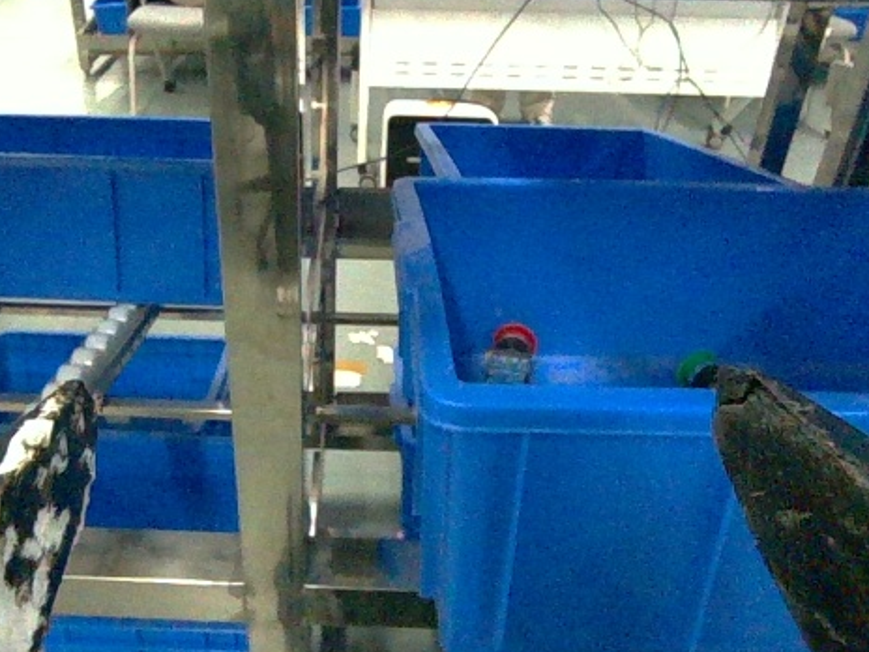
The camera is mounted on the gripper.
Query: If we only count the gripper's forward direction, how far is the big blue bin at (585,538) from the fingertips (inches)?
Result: 6.5 inches ahead.
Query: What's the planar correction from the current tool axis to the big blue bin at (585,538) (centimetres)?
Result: Move 10.9 centimetres right and 24.6 centimetres down.
